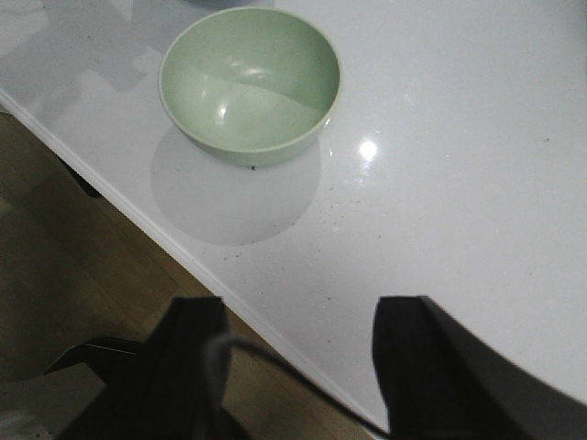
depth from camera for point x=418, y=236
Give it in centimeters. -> From where the picture was taken, point x=418, y=236 is about 34cm away.
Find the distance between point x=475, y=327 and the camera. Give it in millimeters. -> Measured from the camera, point x=475, y=327 is 312mm away.
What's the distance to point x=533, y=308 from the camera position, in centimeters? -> The range from the camera to point x=533, y=308 is 32cm.
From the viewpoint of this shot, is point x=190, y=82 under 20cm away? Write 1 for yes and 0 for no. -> 0
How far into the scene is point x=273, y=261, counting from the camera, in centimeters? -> Seen from the camera, point x=273, y=261 lies at a depth of 33cm.
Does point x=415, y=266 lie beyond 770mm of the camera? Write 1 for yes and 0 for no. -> 0
